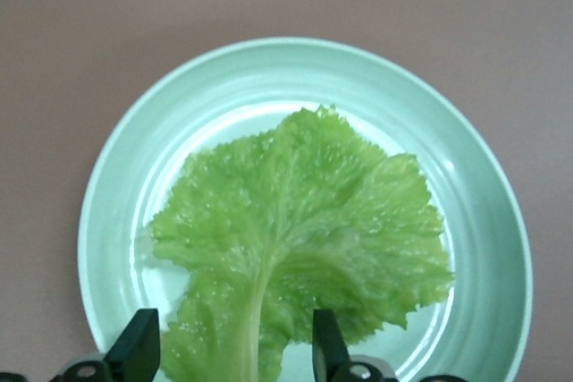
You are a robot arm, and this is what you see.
Suppose the mint green plate @ x=111, y=223 gets nudged to the left in the picture; would it end up more centred? no
Suppose a robot must pull the mint green plate @ x=111, y=223, not push it, so it ends up further off-centre in the image. Which side of the mint green plate @ x=111, y=223 should the gripper hold, right or left? left
